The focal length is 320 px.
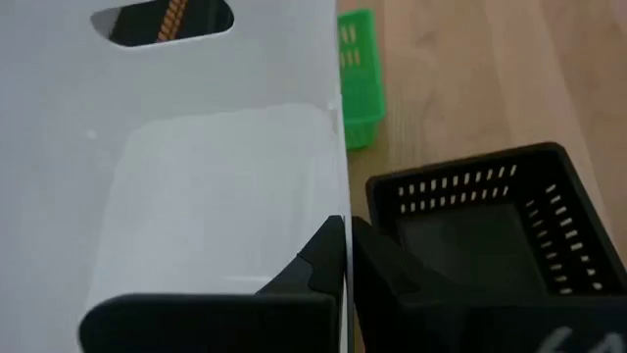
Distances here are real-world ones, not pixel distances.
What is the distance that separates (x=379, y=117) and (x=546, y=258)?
0.143 m

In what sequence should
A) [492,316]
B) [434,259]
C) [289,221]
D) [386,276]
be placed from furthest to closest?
[434,259]
[289,221]
[386,276]
[492,316]

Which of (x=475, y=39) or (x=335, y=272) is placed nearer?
(x=335, y=272)

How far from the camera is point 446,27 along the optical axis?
306 millimetres

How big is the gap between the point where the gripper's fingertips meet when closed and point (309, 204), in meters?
0.084

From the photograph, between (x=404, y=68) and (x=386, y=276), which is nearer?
(x=386, y=276)

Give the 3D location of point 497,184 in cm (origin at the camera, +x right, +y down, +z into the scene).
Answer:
(12.3, 0.4, 21.5)

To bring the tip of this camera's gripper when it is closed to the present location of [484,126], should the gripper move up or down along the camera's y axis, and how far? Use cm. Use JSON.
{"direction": "up", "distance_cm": 6.2}

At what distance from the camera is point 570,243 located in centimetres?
18.5

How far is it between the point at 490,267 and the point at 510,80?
0.520ft

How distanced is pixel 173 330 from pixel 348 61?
0.297 m

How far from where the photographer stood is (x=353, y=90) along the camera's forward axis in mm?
286

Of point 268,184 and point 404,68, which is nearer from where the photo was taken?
point 268,184

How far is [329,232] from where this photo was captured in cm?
9.2

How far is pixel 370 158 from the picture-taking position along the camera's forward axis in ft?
0.903

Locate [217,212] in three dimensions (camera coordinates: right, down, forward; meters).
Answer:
(-0.063, 0.021, 0.201)

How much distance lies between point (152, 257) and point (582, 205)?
10.04 inches

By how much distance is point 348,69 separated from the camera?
0.984 ft

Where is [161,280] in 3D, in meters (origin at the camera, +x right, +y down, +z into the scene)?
(-0.094, 0.062, 0.192)

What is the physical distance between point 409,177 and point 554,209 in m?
0.091

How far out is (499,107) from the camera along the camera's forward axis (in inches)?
10.23

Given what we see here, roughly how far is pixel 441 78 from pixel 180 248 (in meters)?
0.254

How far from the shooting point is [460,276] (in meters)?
0.218

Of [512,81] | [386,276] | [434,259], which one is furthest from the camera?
[512,81]

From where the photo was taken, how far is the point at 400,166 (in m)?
0.265

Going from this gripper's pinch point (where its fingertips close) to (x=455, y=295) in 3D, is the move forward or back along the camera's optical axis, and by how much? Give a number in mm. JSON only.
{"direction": "back", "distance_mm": 52}

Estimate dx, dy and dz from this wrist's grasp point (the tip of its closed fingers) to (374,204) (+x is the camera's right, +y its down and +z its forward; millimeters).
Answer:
(28, -3, 98)
